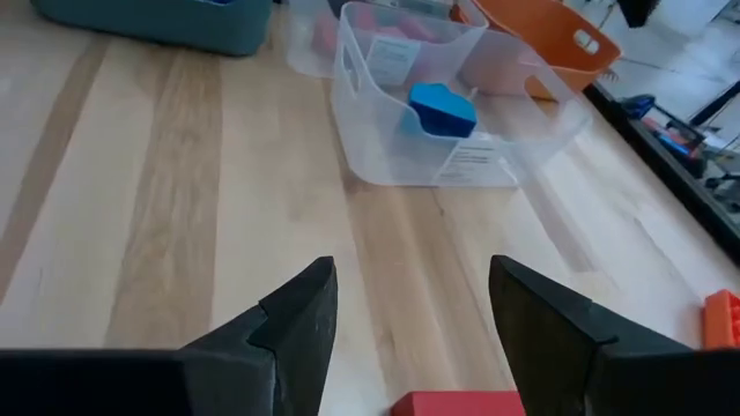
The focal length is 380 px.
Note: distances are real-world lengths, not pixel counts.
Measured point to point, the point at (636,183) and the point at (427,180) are 29cm apart.
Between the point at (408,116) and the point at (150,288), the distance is 18cm.
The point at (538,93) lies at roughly 48cm from the camera.
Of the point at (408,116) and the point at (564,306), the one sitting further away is the point at (408,116).
